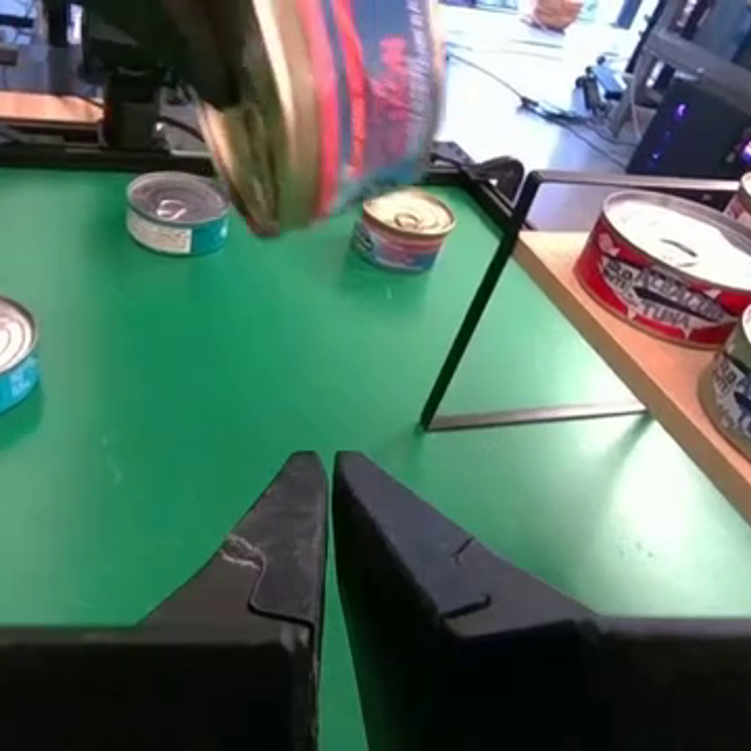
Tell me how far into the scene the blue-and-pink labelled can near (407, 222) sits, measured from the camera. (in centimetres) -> 57.6 cm.
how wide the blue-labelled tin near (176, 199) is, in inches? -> 3.1 in.
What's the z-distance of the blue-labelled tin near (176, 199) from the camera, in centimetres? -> 55.9 cm.
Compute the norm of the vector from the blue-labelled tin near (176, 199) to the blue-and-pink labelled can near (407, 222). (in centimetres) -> 19.5 cm.
